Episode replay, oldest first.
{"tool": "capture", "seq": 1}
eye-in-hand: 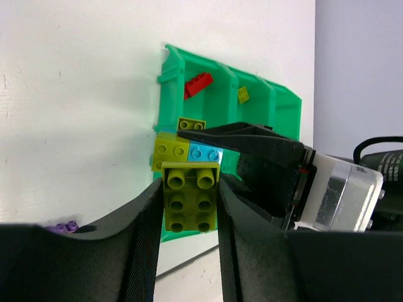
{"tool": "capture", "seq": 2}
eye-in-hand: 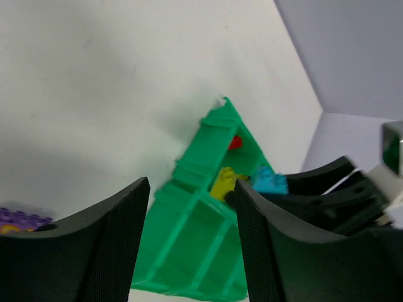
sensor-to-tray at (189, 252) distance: 44.6 cm.
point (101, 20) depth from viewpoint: 28.9 cm.
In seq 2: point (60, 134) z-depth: 28.5 cm.
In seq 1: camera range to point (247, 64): 58.9 cm.
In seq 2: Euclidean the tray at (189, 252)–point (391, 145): 35.3 cm.
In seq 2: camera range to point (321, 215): 20.1 cm.
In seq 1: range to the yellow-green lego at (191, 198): 14.3 cm.
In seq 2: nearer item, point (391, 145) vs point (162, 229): Point (391, 145).
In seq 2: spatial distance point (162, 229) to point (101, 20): 28.9 cm.
